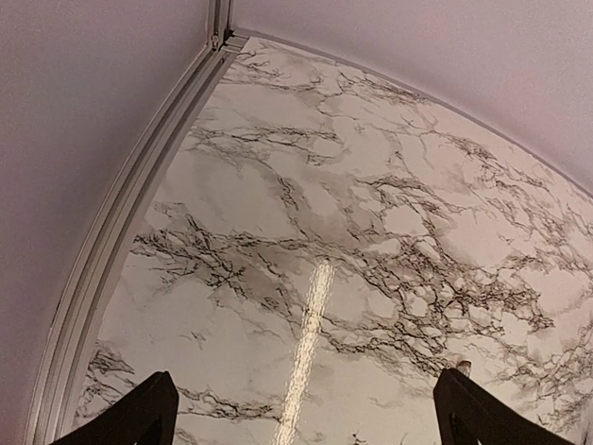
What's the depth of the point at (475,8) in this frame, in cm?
33.1

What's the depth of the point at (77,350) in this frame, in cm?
22.7

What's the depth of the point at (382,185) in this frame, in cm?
36.5

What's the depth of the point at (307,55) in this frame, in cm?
44.0

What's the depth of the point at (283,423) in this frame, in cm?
24.0

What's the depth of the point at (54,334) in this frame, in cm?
22.3

